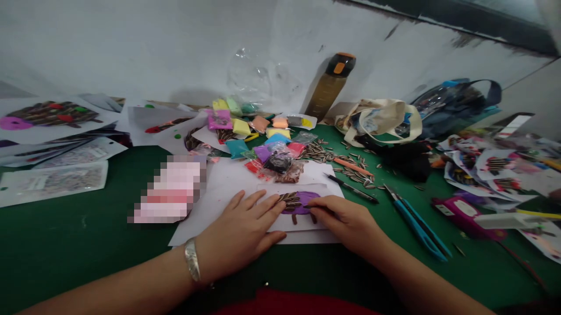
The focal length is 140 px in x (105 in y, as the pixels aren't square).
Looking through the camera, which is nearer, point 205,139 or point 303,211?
point 303,211

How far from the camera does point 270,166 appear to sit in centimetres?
29.2

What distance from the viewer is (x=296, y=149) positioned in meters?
0.35

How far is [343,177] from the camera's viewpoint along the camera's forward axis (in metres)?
0.34

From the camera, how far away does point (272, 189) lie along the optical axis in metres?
0.28

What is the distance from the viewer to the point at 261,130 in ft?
1.26

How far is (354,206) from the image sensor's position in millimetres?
194

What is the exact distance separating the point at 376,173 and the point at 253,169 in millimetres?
325

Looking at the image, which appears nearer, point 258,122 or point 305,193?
point 305,193

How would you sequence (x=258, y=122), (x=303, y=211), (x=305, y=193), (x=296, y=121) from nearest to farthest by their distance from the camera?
(x=303, y=211), (x=305, y=193), (x=258, y=122), (x=296, y=121)

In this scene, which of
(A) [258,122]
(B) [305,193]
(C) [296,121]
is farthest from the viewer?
(C) [296,121]

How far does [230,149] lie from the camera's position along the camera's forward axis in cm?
31.5

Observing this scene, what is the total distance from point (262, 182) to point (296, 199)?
0.266 ft

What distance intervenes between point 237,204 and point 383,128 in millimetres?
543

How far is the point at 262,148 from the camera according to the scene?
0.32 meters

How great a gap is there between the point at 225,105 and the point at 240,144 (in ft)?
0.55

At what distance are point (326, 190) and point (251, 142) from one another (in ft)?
0.83

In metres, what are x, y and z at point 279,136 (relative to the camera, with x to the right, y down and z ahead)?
(0.000, -0.073, 0.357)

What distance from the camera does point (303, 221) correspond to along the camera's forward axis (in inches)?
9.44

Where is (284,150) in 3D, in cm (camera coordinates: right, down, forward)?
(1.4, -2.4, 32.2)

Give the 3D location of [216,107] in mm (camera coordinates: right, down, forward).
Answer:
(-177, -190, 383)

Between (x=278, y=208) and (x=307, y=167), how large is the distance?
0.15 metres
